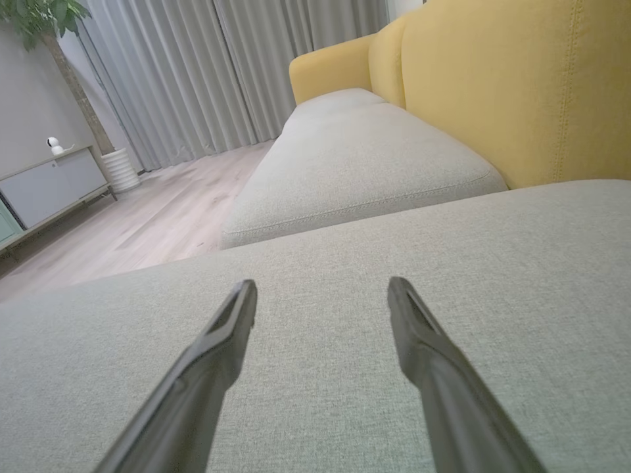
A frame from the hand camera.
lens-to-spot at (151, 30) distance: 11 ft.
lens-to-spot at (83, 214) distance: 9 ft.
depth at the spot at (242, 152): 11 ft.
